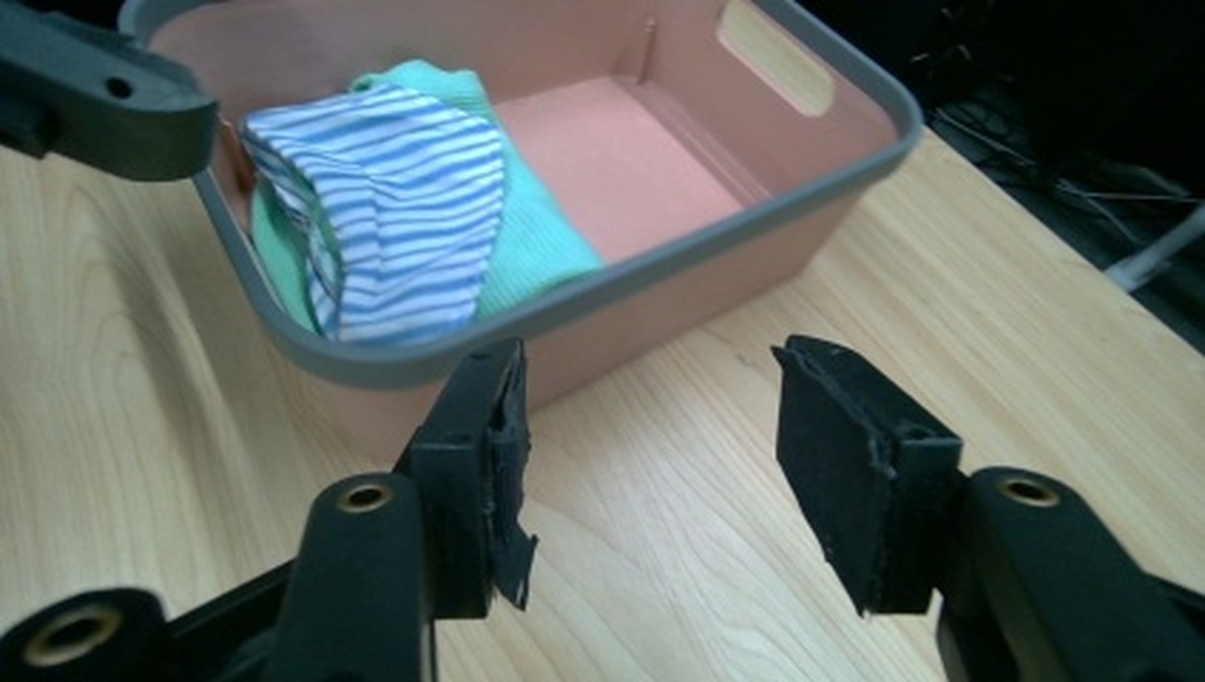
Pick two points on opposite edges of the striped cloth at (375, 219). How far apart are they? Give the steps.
Actual span ≈ 8.2 cm
Edge pixels: (306, 233), (501, 194)
Apparent span = √((501 − 306)² + (233 − 194)²) = 199 px
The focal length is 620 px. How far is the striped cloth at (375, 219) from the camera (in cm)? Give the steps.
Distance = focal length × actual span ÷ apparent span = 620 × 8.2 ÷ 199 = 25.5 cm
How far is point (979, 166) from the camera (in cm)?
158.8
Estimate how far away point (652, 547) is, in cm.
23.0
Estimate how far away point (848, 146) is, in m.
0.294
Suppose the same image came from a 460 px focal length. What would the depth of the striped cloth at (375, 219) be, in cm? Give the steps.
Distance = focal length × actual span ÷ apparent span = 460 × 8.2 ÷ 199 = 19.0 cm
